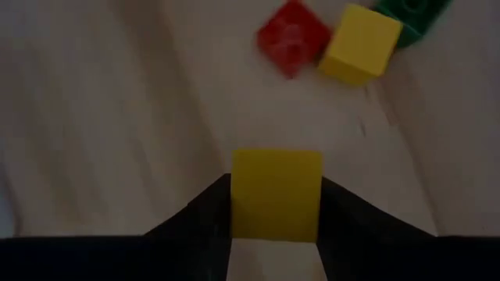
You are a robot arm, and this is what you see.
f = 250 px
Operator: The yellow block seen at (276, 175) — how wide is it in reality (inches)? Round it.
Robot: roughly 1 inch
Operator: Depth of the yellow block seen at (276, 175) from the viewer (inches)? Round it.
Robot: roughly 3 inches
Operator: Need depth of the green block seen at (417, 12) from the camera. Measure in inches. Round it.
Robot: roughly 5 inches
